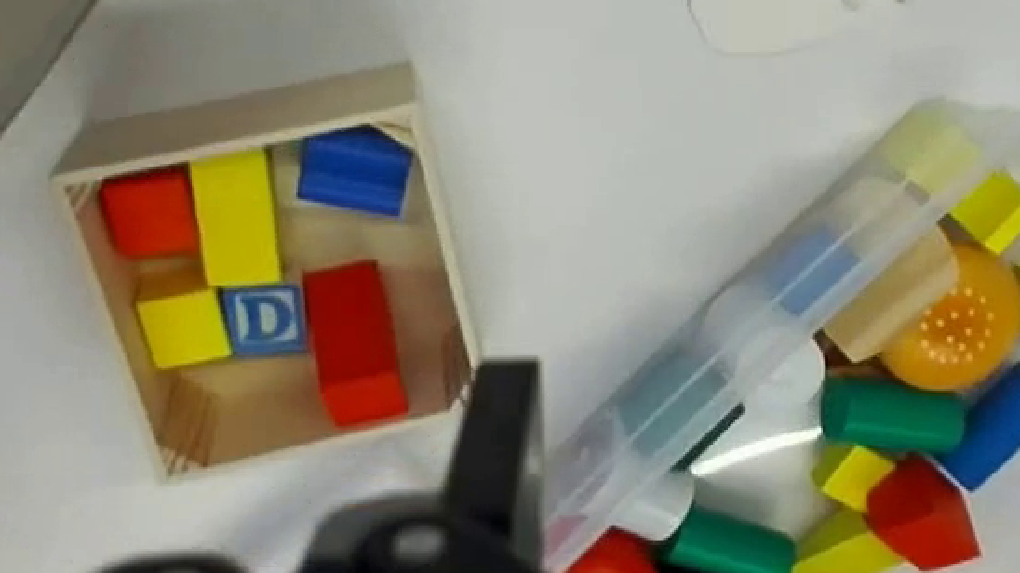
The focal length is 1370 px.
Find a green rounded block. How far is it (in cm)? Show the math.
Position in the image: (883, 415)
Edge pixels: (821, 406), (964, 428)
Size in pixels = √((964 − 821)² + (428 − 406)²) = 145 px
Real size ≈ 6.7 cm
Depth = focal length × real size ÷ size in pixels = 1370 × 6.7 ÷ 145 = 63.3 cm
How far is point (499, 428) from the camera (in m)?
0.137
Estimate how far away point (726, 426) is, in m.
0.623
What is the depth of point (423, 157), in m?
0.505
